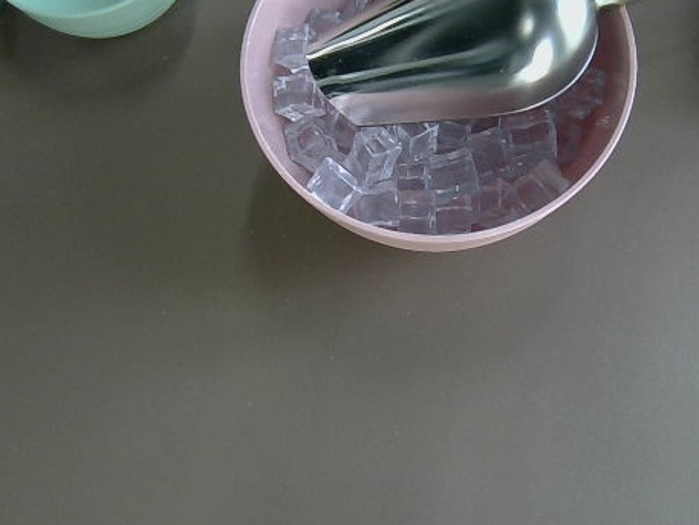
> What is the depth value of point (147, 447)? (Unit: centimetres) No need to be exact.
41
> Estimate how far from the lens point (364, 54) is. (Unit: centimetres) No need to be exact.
37
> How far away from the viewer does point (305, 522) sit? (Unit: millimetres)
384
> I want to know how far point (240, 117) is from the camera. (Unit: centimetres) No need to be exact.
46
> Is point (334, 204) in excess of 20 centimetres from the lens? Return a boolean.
True
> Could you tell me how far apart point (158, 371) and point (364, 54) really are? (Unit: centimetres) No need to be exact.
21
